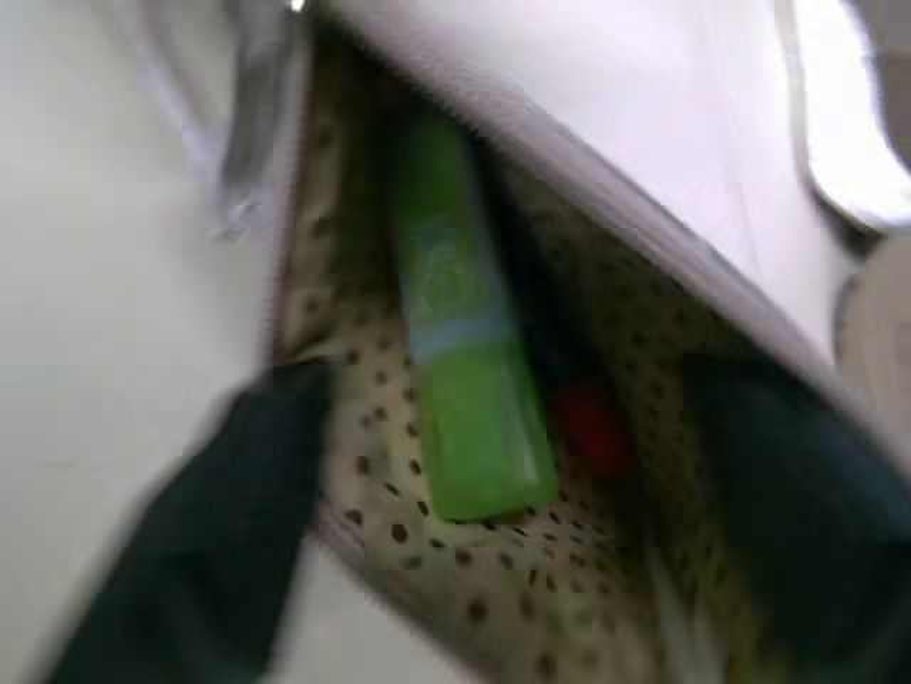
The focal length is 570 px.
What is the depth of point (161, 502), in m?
0.06
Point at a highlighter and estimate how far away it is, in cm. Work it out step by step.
Position in the image: (463, 386)
Endpoints: (408, 325), (510, 303)
Apparent size = sqrt((510 - 408)^2 + (325 - 303)^2) = 104 px
True size ≈ 2.1 cm
Distance from the camera = focal length * true size / apparent size = 570 * 2.1 / 104 = 11.5 cm
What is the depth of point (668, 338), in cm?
10.6
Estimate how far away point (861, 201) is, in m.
0.32
